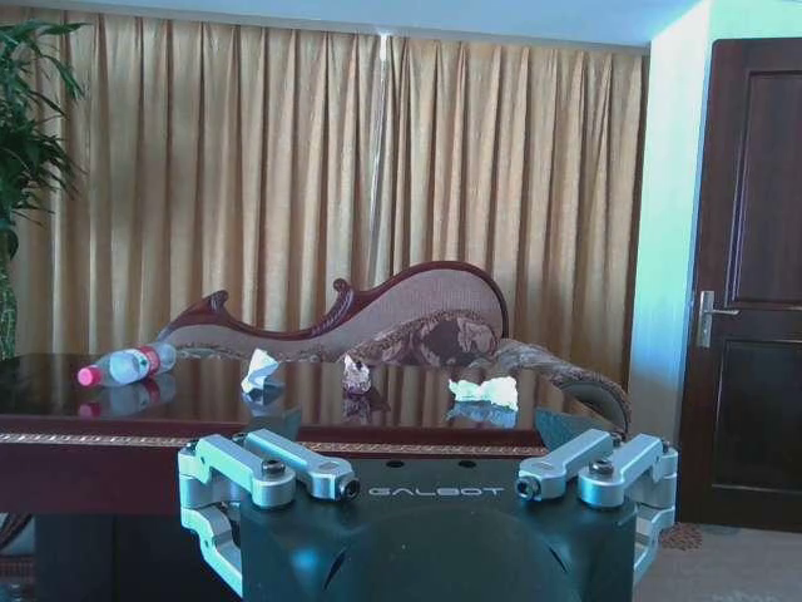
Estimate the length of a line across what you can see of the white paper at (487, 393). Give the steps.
Physical size ≈ 11.1 cm
Edges: (454, 393), (516, 393)
Size in pixels = 516 - 454 = 62 px
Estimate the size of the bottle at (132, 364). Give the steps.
Physical size ≈ 19.1 cm
Edges: (78, 380), (174, 352)
Size in pixels = sqrt((174 - 78)^2 + (380 - 352)^2) = 100 px
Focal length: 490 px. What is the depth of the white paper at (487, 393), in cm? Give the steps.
Depth = focal length * physical size / size in pixels = 490 * 11.1 / 62 = 87.7 cm
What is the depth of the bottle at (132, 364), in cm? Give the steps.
Depth = focal length * physical size / size in pixels = 490 * 19.1 / 100 = 93.6 cm
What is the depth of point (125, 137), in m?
2.712
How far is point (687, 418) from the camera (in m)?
2.086
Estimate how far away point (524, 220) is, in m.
2.935
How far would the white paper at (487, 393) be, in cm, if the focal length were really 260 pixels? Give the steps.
Depth = focal length * physical size / size in pixels = 260 * 11.1 / 62 = 46.5 cm
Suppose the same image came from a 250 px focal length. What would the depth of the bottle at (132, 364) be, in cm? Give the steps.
Depth = focal length * physical size / size in pixels = 250 * 19.1 / 100 = 47.8 cm
